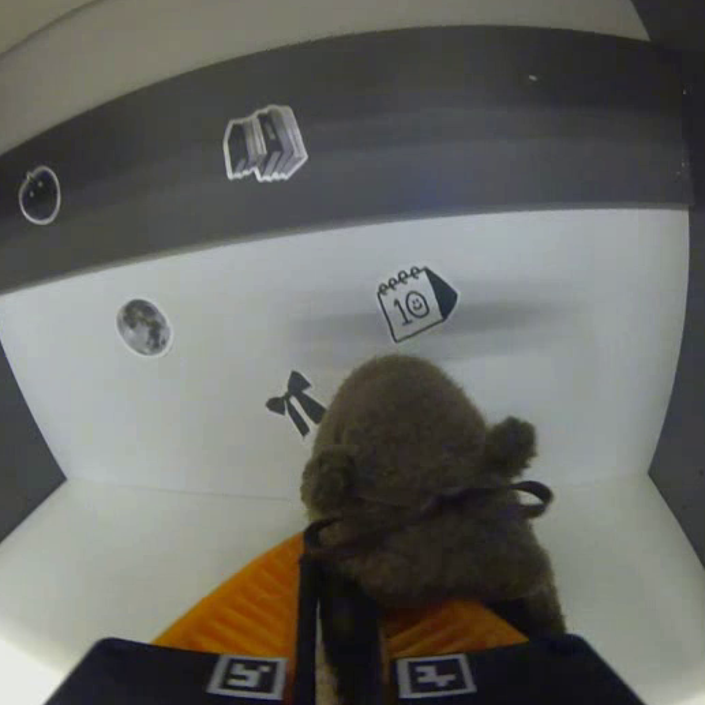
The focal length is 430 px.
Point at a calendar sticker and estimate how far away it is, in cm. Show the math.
Location: (416, 302)
Edge pixels: (383, 316), (448, 283)
Apparent size = sqrt((448 - 383)^2 + (316 - 283)^2) = 73 px
True size ≈ 4.0 cm
Depth = focal length * true size / apparent size = 430 * 4.0 / 73 = 23.6 cm
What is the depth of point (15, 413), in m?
0.301
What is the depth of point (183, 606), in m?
0.207
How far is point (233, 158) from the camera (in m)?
0.207
